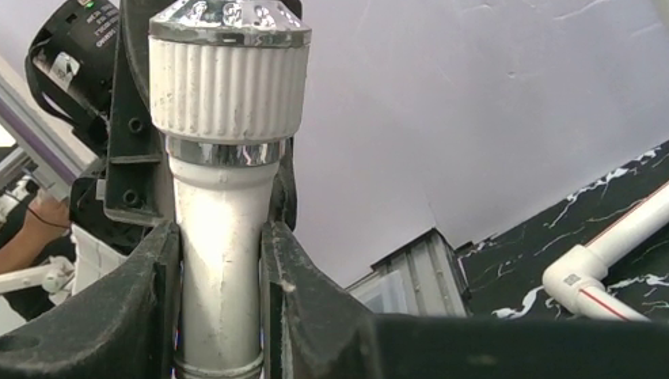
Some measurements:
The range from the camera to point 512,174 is 72.1 centimeters.
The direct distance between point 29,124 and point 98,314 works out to 65.0 centimeters.
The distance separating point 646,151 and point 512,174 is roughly 13.7 centimeters.
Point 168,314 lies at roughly 11.8 centimeters from the camera.
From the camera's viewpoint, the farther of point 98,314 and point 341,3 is point 341,3.
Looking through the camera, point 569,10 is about 63.8 centimeters away.
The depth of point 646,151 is 64.1 centimeters.
